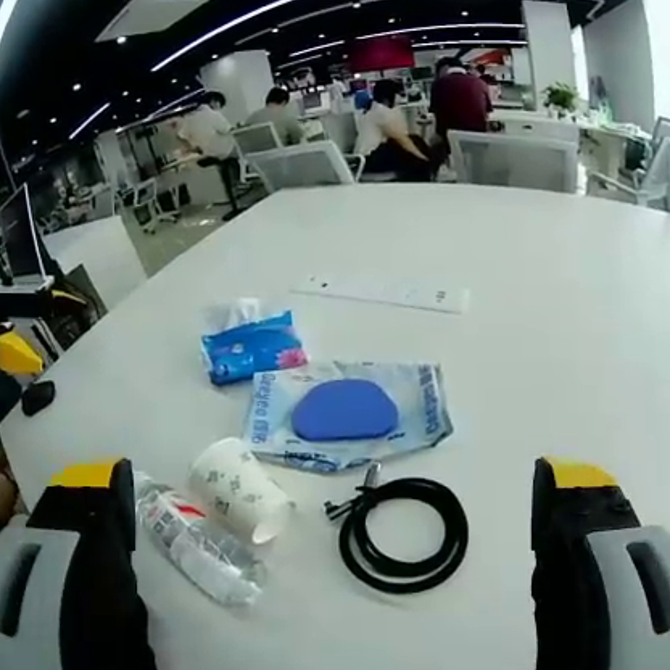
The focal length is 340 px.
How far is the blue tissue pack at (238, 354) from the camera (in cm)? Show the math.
Physical span ≈ 12.8 cm
Edge pixels: (207, 364), (296, 337)
Span in the image = √((296 - 207)² + (364 - 337)²) = 93 px
Distance from the camera = focal length · physical span / span in the image = 340 · 12.8 / 93 = 46.8 cm
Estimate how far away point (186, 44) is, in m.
3.612
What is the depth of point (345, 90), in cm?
316.1
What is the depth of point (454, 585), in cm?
19.9
